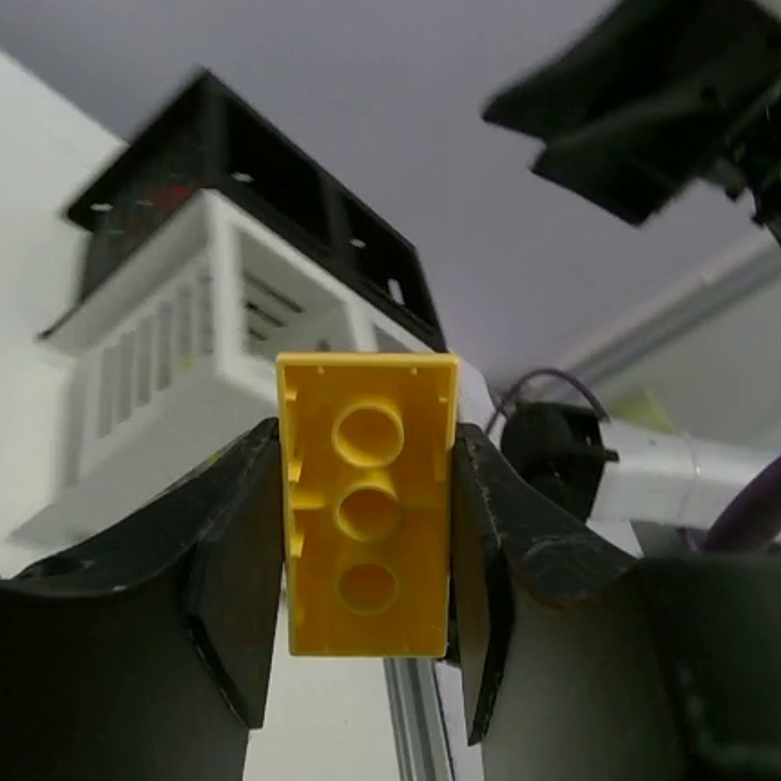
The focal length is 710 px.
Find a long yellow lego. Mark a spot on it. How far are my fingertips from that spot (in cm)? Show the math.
Where the fingertips would meet: at (370, 435), depth ~ 14.9 cm
Long yellow lego: at (366, 419), depth ~ 12.6 cm
Ahead = object depth - fingertip depth = 12.6 - 14.9 = -2.3 cm
Right of the fingertips ~ 0.0 cm
Down from the fingertips ~ -0.5 cm
Distance = sqrt(ahead**2 + right**2 + down**2) = sqrt((-2.3)**2 + 0.0**2 + (-0.5)**2) = 2.4 cm
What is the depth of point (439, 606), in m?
0.13
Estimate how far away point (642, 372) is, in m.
1.02
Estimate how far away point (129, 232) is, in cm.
37.1
